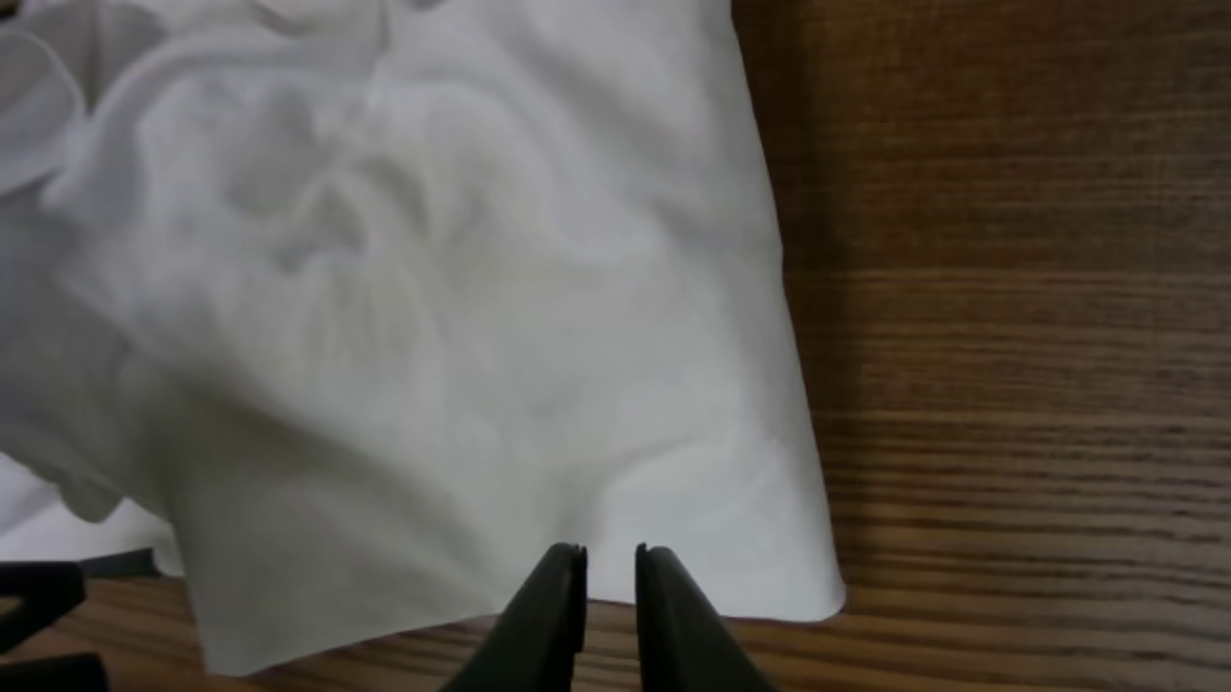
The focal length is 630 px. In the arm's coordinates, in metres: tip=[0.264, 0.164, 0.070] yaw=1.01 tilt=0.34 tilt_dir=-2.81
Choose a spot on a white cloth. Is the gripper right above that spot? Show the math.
White cloth: at (416, 200)
Going straight down, the gripper lands at: (684, 422)
Gap right in the picture: about -0.076 m
Gap up in the picture: about 0.056 m
Picture right, in the arm's axes = (cos(yaw), sin(yaw)) = (cos(1.01), sin(1.01)) = (0.532, 0.847)
Picture up, in the arm's axes = (-sin(yaw), cos(yaw)) = (-0.847, 0.532)
Move = gap right * picture right + gap up * picture up = -0.076 * (0.532, 0.847) + 0.056 * (-0.847, 0.532) = (-0.088, -0.035) m
Target = tip + move = (0.264, 0.164) + (-0.088, -0.035) = (0.176, 0.129) m
Length of the move = sqrt((-0.088)^2 + (-0.035)^2) = 0.095 m
Lined up (within 0.02 m)? 0.095 >= 0.02, so no
